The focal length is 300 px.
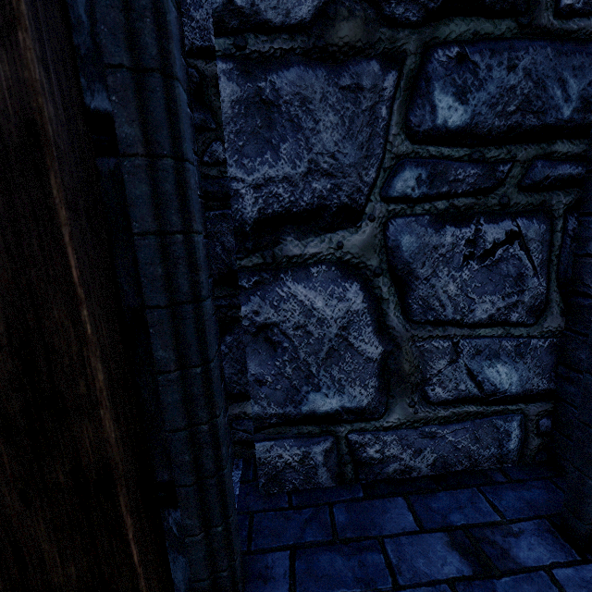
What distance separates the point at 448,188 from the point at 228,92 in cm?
98

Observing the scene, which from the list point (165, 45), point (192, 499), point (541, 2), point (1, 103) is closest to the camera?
point (1, 103)

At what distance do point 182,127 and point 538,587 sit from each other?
189 centimetres

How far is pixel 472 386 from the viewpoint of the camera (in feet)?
4.85

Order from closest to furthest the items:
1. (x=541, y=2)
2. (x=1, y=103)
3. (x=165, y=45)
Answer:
(x=1, y=103) → (x=165, y=45) → (x=541, y=2)

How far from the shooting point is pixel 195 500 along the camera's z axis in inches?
35.4

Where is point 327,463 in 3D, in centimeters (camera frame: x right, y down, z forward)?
(16, 86, 151)

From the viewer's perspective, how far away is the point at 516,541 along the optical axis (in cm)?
122

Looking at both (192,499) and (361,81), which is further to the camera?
(361,81)

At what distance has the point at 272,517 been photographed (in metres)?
1.39

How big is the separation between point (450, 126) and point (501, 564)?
5.72 ft

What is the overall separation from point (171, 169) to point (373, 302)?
0.97 meters

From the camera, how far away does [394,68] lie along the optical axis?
1164mm

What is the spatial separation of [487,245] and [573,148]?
0.53 m

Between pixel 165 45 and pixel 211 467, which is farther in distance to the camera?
pixel 211 467

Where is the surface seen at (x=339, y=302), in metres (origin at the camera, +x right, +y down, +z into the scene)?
(0.20, 0.03, 1.34)

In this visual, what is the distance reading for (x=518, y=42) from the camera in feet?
3.86

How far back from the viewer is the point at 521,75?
3.95ft

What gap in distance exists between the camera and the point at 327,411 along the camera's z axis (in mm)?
1446

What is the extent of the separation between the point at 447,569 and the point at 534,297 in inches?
47.6

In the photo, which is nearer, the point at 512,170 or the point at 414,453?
the point at 512,170

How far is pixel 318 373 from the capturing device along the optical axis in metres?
1.40

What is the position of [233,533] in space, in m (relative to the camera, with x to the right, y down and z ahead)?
(-0.21, 0.79, 0.99)
